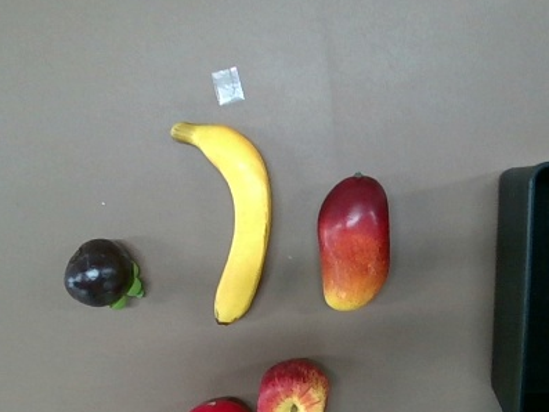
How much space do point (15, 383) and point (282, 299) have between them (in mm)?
295

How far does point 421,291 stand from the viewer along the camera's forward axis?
0.50 metres

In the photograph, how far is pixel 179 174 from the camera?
0.51 meters

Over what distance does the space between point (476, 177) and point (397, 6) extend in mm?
166

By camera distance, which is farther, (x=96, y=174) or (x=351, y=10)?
(x=96, y=174)

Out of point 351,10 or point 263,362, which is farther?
point 263,362

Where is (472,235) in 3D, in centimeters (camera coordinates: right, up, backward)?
(18.5, -2.8, -49.5)

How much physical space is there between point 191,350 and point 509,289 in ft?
1.00

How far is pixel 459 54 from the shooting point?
481 millimetres

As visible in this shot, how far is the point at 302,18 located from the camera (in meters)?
0.49

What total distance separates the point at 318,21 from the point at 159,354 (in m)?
0.35

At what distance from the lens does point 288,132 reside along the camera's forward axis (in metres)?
0.50

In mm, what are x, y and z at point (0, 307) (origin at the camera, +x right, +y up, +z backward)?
(-277, -103, -539)

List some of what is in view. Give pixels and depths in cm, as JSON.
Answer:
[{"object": "apple", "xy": [293, 398], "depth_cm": 46.0}, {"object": "banana", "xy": [242, 220], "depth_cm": 47.6}, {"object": "small white tag", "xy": [228, 87], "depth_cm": 50.1}]

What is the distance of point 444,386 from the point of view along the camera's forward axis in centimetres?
51.0

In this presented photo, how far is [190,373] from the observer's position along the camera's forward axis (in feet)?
1.74

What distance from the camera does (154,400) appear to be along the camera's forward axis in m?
0.54
